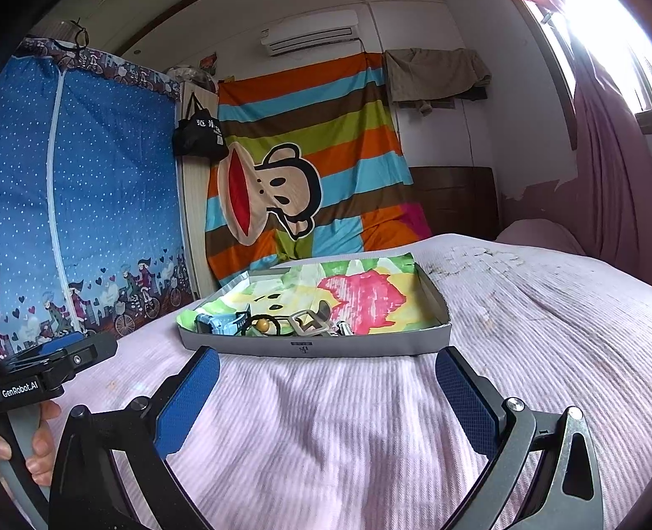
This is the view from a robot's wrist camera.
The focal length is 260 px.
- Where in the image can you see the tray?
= 314,349
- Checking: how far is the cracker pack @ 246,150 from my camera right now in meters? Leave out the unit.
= not in frame
